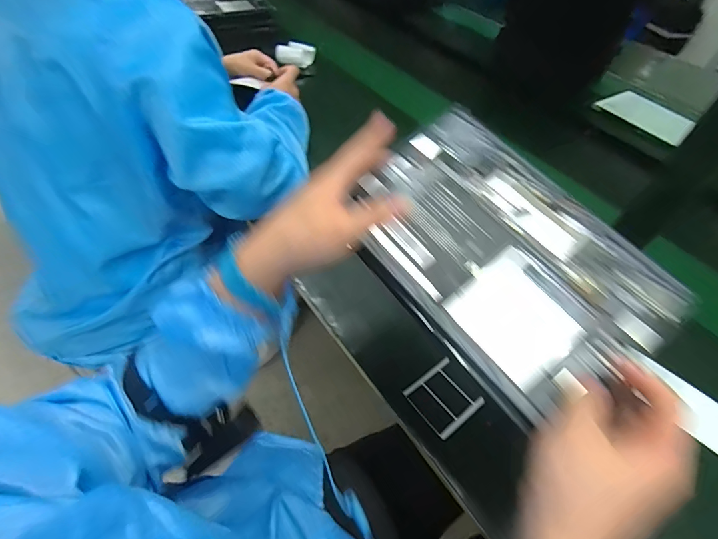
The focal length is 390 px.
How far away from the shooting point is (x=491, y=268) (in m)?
0.33

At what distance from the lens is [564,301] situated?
31.8cm

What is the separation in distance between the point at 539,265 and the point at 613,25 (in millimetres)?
1137

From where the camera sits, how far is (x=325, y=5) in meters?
1.46

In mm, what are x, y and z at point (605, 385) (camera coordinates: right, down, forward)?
(181, 85, 288)

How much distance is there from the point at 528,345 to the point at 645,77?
2.68 m

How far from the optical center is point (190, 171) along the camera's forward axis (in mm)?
497

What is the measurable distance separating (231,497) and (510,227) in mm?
375

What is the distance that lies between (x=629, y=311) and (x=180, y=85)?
49.0cm

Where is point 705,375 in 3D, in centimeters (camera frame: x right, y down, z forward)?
(45.7, 14.0, 51.7)

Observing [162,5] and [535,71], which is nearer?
[162,5]

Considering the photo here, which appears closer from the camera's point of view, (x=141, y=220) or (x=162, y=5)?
(x=162, y=5)

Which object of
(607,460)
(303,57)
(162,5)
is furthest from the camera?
(303,57)

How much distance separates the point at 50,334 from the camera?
2.404ft

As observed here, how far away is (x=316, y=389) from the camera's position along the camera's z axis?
112.3cm

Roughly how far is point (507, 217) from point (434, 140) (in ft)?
0.34

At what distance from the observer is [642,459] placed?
23.9 centimetres

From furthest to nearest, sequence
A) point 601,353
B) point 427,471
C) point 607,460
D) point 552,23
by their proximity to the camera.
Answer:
point 552,23 → point 427,471 → point 601,353 → point 607,460

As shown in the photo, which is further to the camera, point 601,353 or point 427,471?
point 427,471

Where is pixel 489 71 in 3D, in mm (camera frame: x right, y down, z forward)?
(403, -612, 1216)

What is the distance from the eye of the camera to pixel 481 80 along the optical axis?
4.056ft

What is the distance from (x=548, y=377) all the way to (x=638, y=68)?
8.945ft

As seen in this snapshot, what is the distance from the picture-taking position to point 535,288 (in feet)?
1.05
